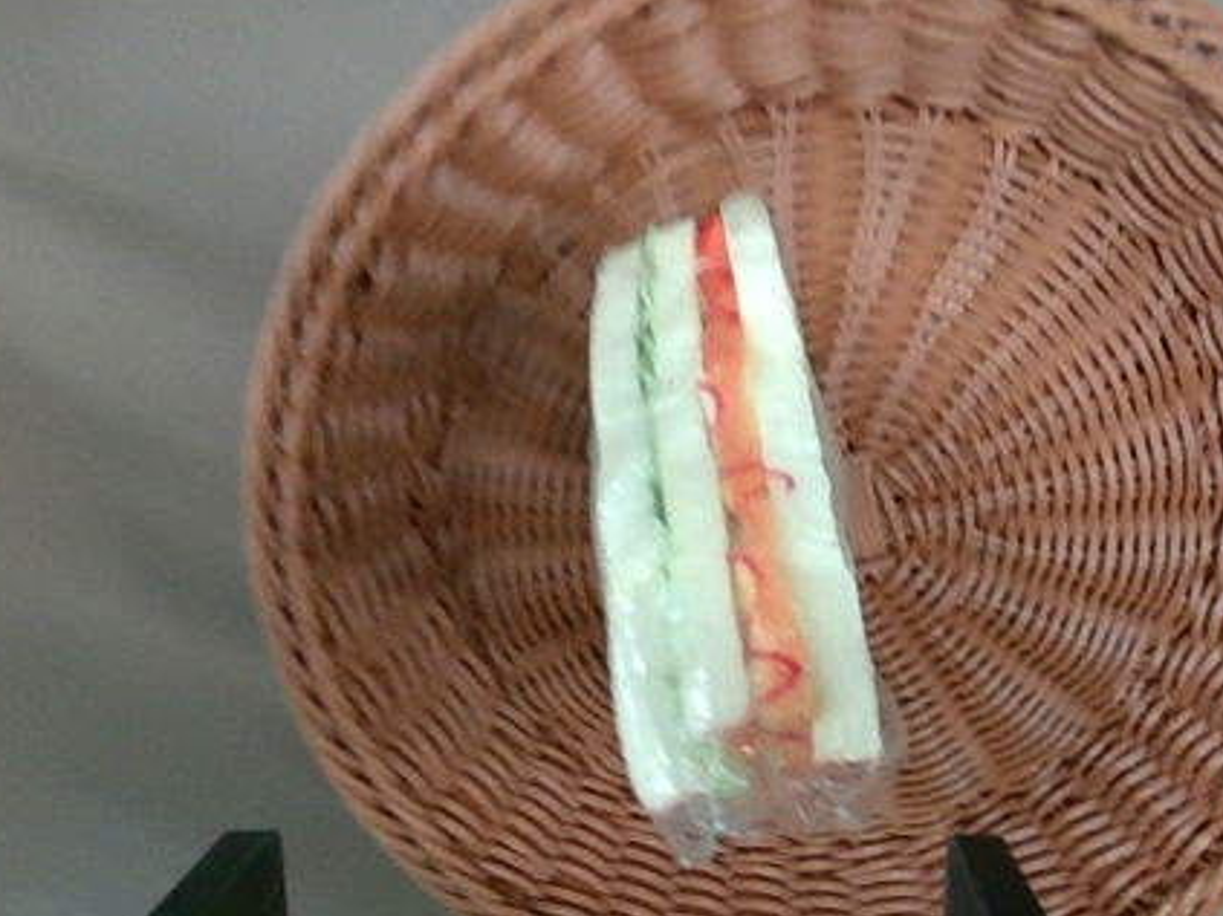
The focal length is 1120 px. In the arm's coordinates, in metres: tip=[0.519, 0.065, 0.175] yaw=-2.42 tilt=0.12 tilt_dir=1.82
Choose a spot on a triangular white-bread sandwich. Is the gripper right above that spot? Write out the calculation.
Triangular white-bread sandwich: pixel (741, 666)
Going straight down, the gripper lands at: (656, 694)
Error right in the image ≈ 0.015 m
Error up in the image ≈ 0.005 m
Image right, in the arm's axes = (cos(yaw), sin(yaw)) = (cos(-2.42), sin(-2.42)) = (-0.751, -0.661)
Image up, in the arm's axes = (-sin(yaw), cos(yaw)) = (0.661, -0.751)
Move = error right × image right + error up × image up = 0.015 × (-0.751, -0.661) + 0.005 × (0.661, -0.751) = (-0.008, -0.014) m
Target = tip + move = (0.519, 0.065) + (-0.008, -0.014) = (0.511, 0.051) m
Length of the move = √((-0.008)² + (-0.014)²) = 0.016 m
Lined up (within 0.02 m)? 0.016 < 0.02, so yes
